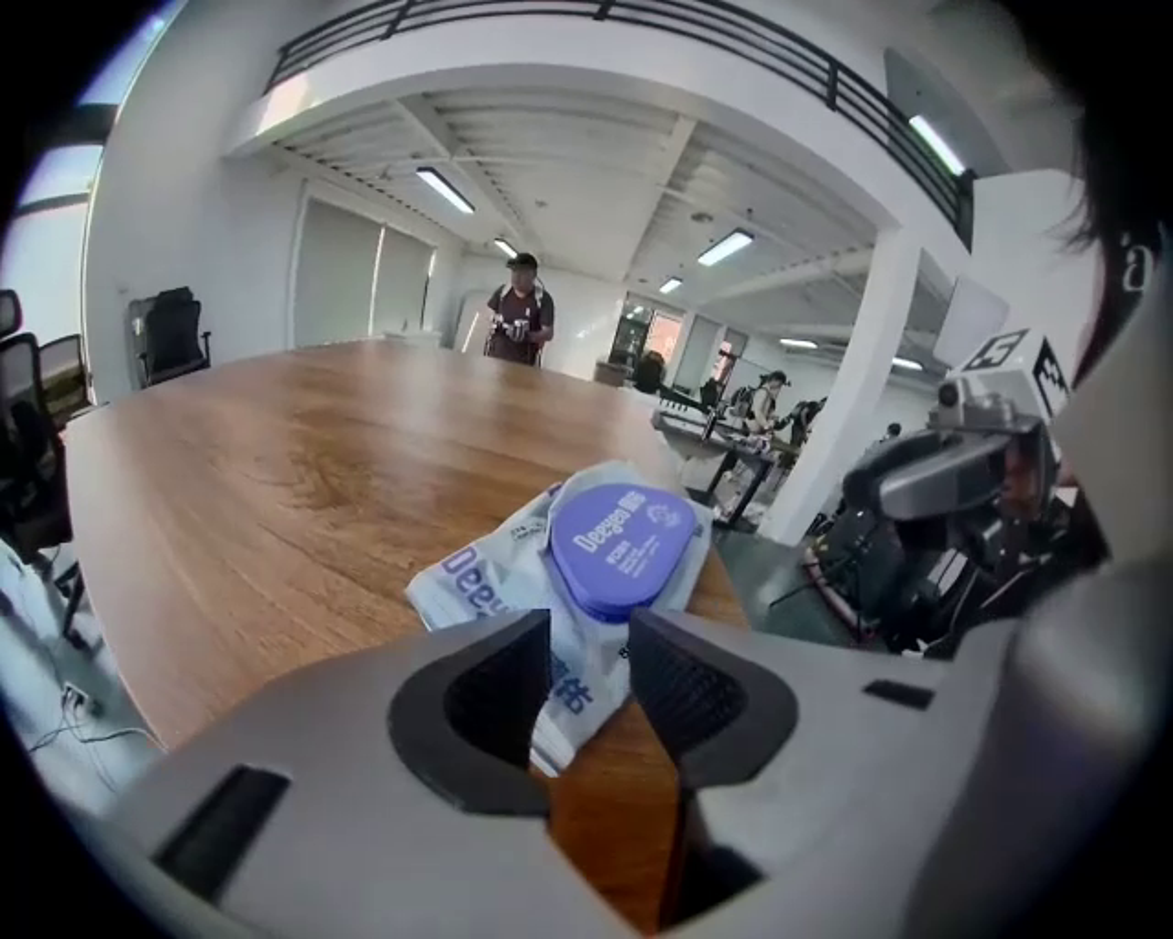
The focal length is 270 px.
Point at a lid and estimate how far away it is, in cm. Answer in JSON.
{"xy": [624, 541], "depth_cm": 15.7}
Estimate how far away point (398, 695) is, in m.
0.04
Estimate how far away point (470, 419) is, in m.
0.34
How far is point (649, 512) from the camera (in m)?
0.18
